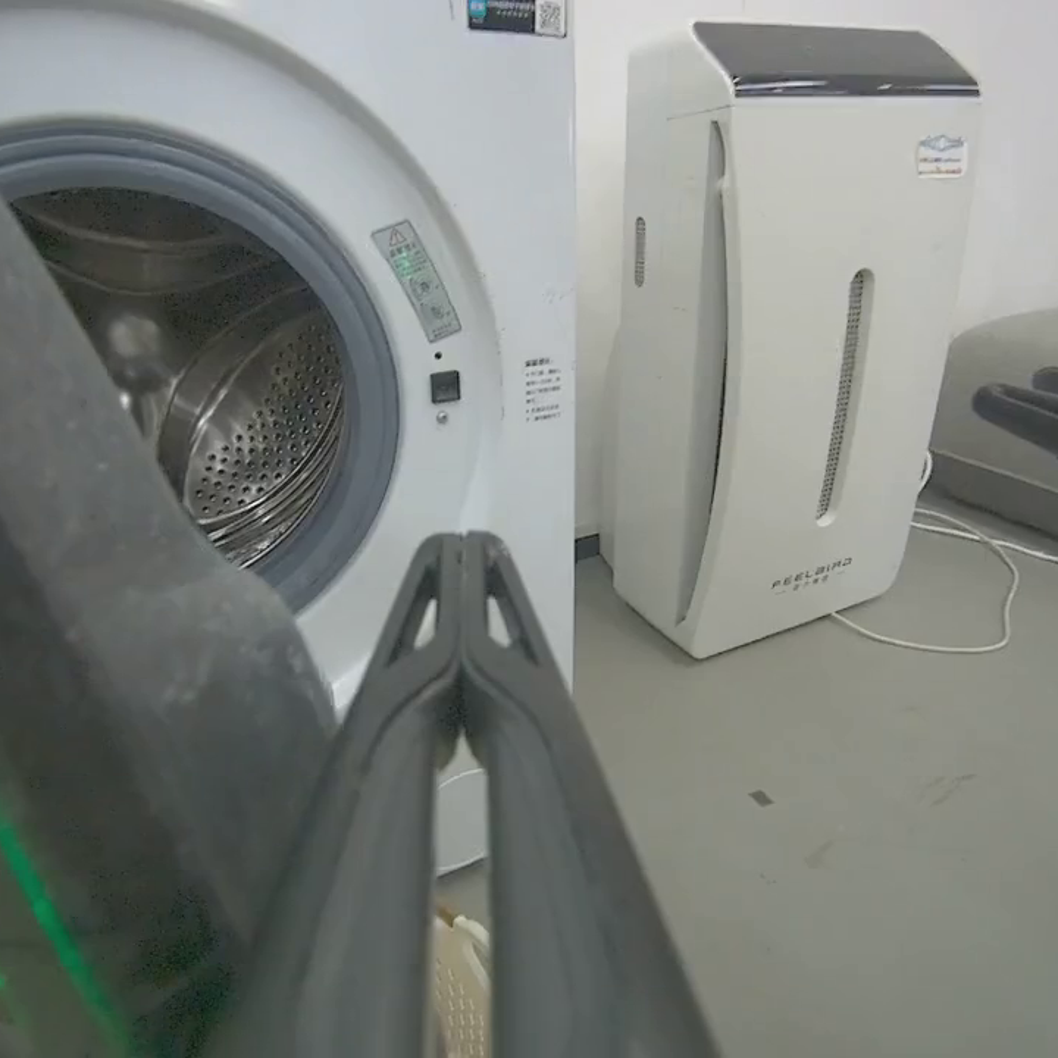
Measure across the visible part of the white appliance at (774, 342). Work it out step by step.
True span ≈ 40.7 cm
Endpoints: (618, 333), (944, 353)
Apparent span = √((944 - 618)² + (353 - 333)²) = 327 px
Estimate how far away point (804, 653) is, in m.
0.976
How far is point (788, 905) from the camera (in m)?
0.645
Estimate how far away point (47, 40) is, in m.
0.351
